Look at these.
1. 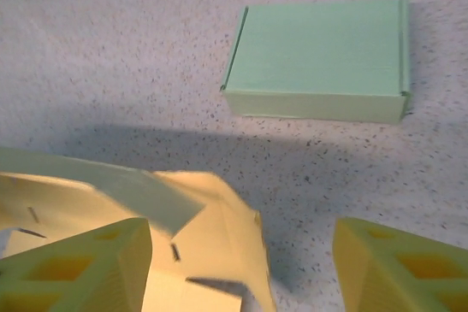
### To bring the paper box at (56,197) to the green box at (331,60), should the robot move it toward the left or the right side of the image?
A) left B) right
B

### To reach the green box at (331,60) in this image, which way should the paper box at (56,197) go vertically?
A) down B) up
B

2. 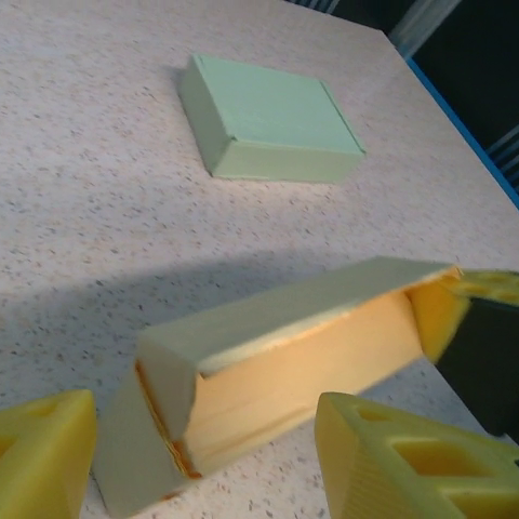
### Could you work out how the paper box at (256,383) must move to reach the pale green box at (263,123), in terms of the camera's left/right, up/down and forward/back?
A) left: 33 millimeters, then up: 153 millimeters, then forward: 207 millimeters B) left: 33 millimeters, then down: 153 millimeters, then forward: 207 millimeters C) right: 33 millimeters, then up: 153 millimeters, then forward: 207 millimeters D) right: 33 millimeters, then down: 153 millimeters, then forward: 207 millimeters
C

